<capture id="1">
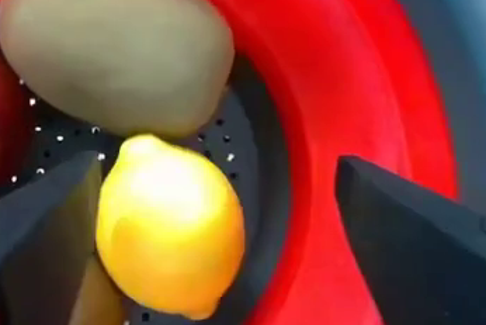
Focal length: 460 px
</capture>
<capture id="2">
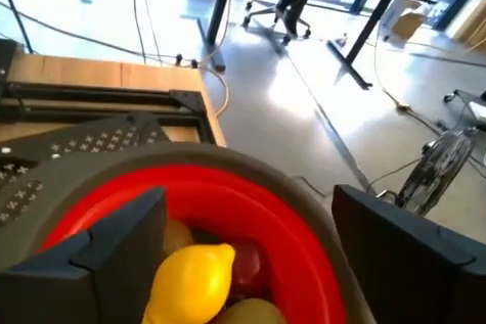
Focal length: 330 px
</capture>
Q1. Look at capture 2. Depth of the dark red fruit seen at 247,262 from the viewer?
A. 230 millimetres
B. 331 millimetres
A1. A

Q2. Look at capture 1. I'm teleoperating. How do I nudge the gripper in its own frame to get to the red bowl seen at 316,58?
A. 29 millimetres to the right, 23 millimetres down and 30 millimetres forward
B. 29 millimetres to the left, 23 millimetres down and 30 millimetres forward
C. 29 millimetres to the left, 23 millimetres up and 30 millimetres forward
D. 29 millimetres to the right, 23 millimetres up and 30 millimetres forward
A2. D

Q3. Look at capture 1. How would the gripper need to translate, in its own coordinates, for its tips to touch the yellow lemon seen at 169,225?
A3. 12 millimetres to the left, 13 millimetres down and 1 millimetre forward

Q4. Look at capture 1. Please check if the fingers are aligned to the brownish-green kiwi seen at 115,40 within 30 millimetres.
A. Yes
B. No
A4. B

